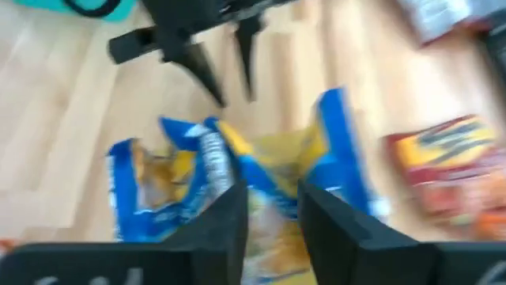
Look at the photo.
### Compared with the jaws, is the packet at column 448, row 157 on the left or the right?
right

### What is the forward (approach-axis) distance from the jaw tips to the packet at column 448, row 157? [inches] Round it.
7

